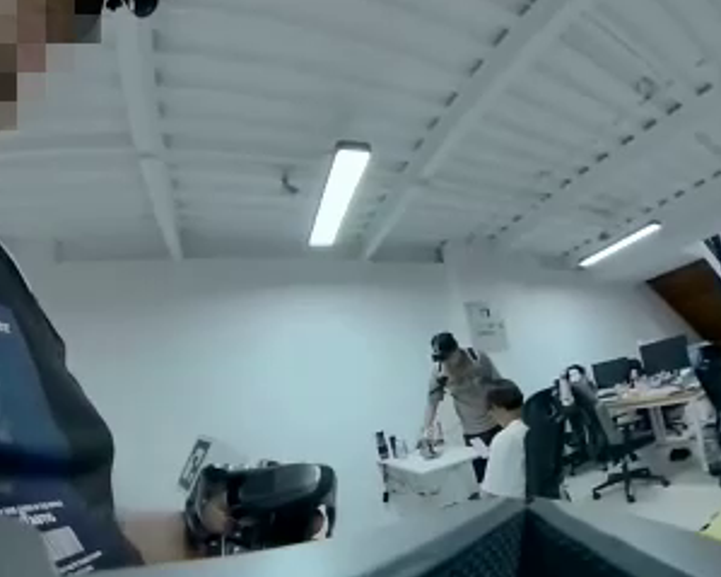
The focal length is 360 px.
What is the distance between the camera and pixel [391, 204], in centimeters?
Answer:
312.0 cm.
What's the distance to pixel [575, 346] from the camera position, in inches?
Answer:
163.9 in.
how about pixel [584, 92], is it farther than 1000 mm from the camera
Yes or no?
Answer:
Yes.
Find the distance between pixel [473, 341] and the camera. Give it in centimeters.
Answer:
377.1 cm.
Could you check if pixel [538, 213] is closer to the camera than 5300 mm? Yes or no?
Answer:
Yes.
